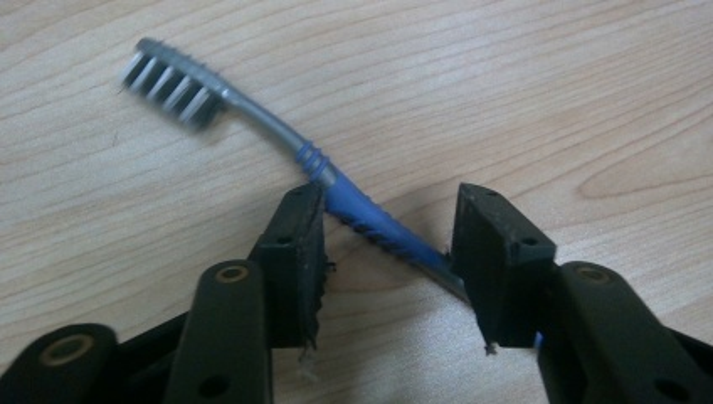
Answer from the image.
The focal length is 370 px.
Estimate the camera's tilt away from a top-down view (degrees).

10

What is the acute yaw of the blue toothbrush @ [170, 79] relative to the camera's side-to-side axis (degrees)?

32

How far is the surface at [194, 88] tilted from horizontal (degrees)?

10

